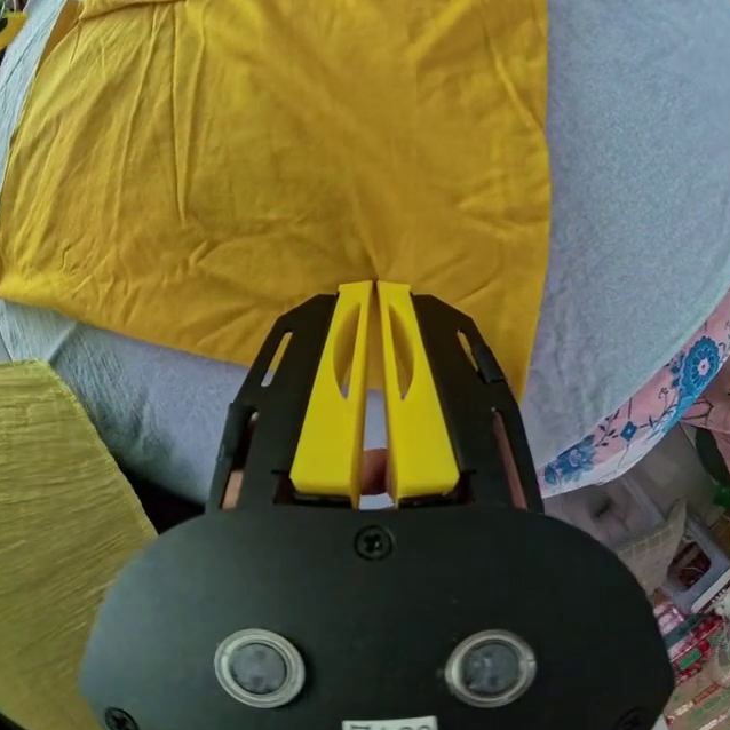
1. For the spot at pixel (121, 147) and the spot at pixel (301, 428), whose distance to the camera is larger? Use a full sentence.
For the spot at pixel (121, 147) versus the spot at pixel (301, 428), the deeper object is the spot at pixel (121, 147).
2. Need depth of the spot at pixel (550, 477) from the camera. Use a full sentence.
The distance from the camera to the spot at pixel (550, 477) comes out to 21.7 cm.
3. Is the spot at pixel (644, 474) at a shallower depth than the spot at pixel (449, 117)?
no
4. Tell me which of the spot at pixel (580, 515) and the spot at pixel (572, 244) sits nearer to the lens. Use a full sentence.
Of the spot at pixel (580, 515) and the spot at pixel (572, 244), the lower depth value goes to the spot at pixel (572, 244).
5. The spot at pixel (550, 477) and the spot at pixel (644, 474): distance? Use a full sentence.
The segment joining the spot at pixel (550, 477) and the spot at pixel (644, 474) has a length of 117.2 cm.
6. Measure the spot at pixel (449, 117) to the spot at pixel (572, 244), straight line. Use a full sentence.
The direct distance between the spot at pixel (449, 117) and the spot at pixel (572, 244) works out to 11.5 cm.
